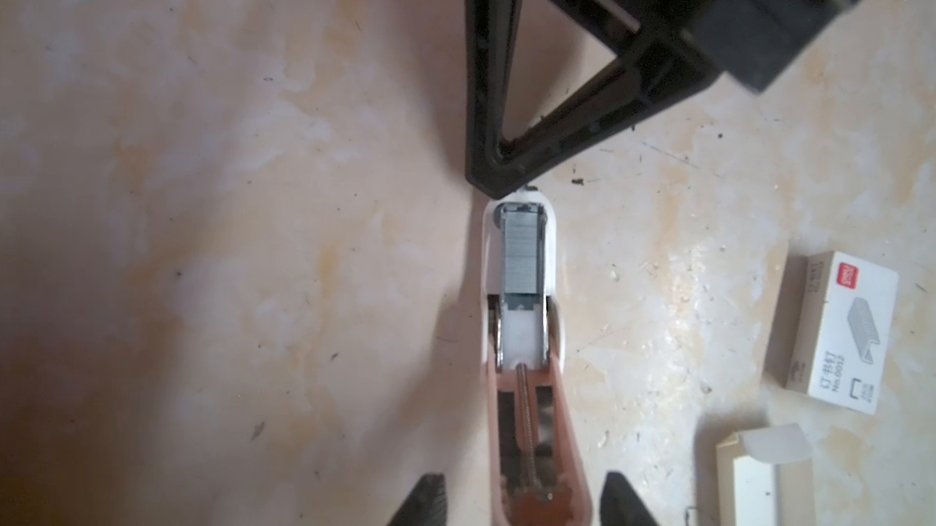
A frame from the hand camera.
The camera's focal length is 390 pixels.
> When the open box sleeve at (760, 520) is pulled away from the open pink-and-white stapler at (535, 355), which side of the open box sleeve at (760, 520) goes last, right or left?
left
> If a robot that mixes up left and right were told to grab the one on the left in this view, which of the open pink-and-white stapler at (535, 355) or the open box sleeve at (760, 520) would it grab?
the open box sleeve
